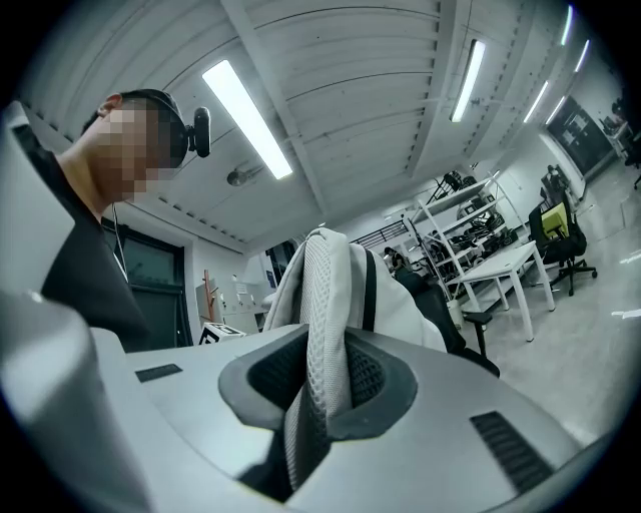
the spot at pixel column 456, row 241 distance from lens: 1.894 m
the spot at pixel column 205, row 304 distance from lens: 1.577 m
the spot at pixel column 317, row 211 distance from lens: 2.978 m
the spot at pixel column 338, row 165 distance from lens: 2.146 m
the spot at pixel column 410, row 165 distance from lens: 2.517 m
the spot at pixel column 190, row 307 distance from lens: 1.645 m
